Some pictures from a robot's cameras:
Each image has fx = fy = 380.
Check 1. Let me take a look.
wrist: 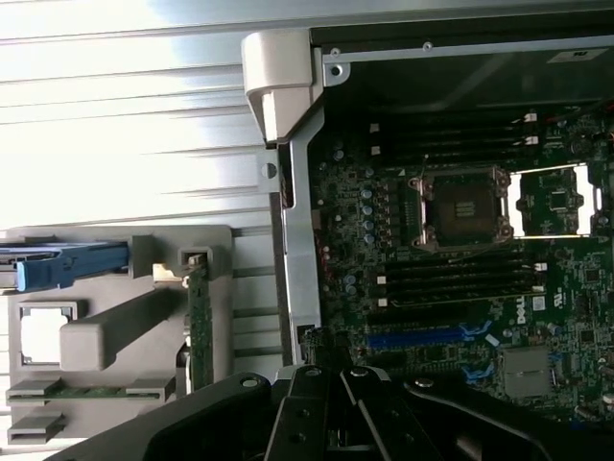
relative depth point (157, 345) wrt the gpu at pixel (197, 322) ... 6.4 cm
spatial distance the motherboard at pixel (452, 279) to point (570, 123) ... 18.6 cm
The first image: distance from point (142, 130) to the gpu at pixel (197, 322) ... 19.7 cm
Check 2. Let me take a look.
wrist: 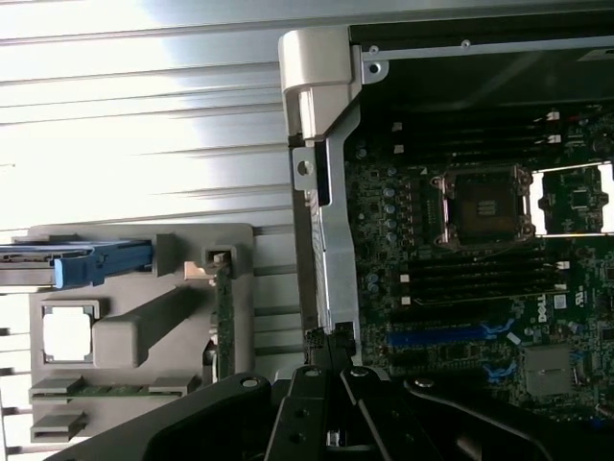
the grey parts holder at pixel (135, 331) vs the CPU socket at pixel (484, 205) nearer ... The grey parts holder
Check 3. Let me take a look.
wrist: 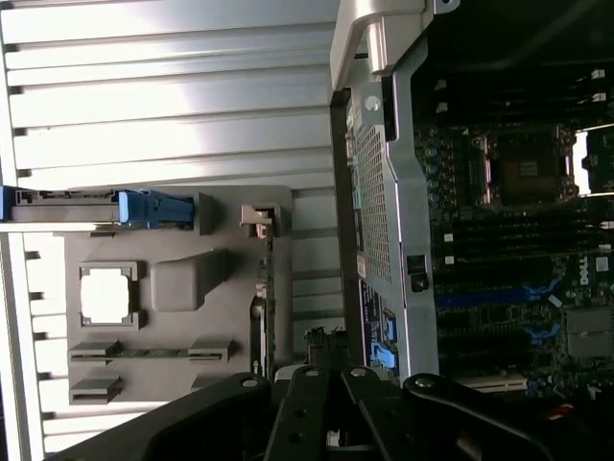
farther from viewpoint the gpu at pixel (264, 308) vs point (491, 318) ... Point (491, 318)
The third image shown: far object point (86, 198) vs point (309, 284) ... Point (309, 284)
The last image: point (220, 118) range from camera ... 36.4 cm
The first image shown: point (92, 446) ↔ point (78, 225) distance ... 35.0 cm
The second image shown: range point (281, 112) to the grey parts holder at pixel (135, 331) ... 24.0 cm
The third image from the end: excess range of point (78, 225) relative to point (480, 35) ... 16.8 cm
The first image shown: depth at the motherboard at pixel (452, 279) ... 35.2 cm
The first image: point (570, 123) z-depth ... 35.3 cm
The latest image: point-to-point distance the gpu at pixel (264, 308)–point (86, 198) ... 14.4 cm
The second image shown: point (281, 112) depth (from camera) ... 36.7 cm
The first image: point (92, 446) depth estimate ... 7.5 cm
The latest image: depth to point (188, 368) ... 36.3 cm
